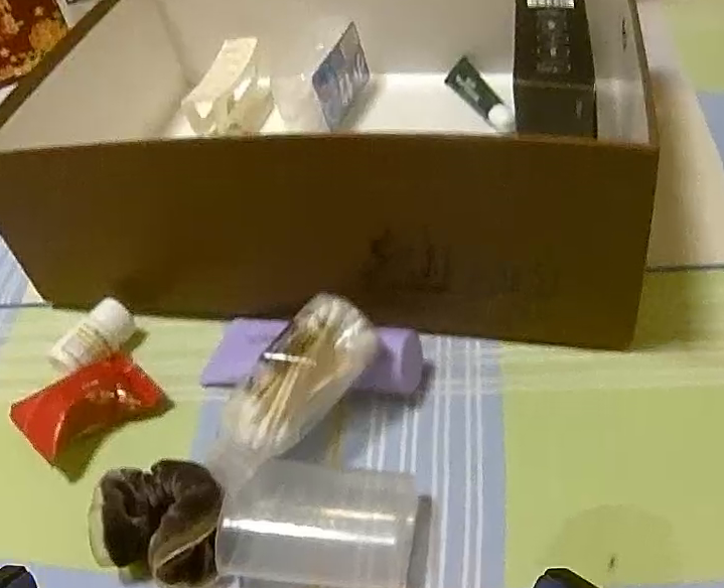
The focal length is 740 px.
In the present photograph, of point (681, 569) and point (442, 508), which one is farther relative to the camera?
point (442, 508)

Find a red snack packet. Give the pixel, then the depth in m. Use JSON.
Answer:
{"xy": [84, 408], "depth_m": 0.347}

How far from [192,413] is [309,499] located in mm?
106

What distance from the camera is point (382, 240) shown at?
33.3 centimetres

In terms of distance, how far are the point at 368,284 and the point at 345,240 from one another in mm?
29

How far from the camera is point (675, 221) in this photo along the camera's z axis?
0.40 metres

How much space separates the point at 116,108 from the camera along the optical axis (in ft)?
1.63

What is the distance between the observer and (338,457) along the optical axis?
1.088ft

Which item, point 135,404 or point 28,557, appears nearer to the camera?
point 28,557

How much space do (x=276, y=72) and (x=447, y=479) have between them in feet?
1.21

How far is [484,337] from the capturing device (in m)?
0.37

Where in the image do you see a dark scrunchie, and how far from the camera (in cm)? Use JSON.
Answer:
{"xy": [155, 516], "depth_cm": 29.2}

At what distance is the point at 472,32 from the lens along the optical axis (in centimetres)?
50.2

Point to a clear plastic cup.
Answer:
(320,529)

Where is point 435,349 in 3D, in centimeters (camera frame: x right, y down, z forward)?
(3.6, 2.7, 36.7)

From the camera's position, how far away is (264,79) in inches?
22.41

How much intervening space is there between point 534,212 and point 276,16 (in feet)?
1.02

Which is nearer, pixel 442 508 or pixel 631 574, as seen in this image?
pixel 631 574

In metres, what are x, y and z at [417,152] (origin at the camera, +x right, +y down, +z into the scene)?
(0.022, -0.056, 0.292)

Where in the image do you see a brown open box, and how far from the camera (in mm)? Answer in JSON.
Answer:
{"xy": [316, 229], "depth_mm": 336}

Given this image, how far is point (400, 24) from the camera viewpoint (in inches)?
20.16
